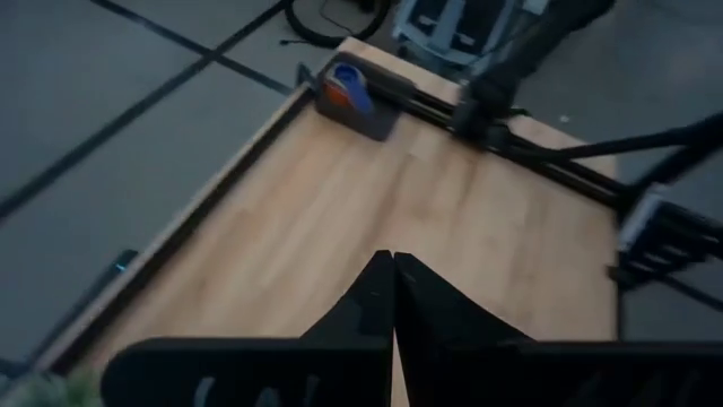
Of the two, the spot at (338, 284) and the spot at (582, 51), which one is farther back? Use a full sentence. Between the spot at (338, 284) and the spot at (582, 51), the more distant from the lens is the spot at (582, 51).
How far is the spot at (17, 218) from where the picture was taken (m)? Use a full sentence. Measured from the camera, the spot at (17, 218) is 1.41m away.
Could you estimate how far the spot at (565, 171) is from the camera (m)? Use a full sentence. The distance between the lens and the spot at (565, 171) is 0.83m.
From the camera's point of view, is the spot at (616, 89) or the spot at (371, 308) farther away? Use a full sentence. Given the spot at (371, 308) and the spot at (616, 89), the farther one from the lens is the spot at (616, 89).
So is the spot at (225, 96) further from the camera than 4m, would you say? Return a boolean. false
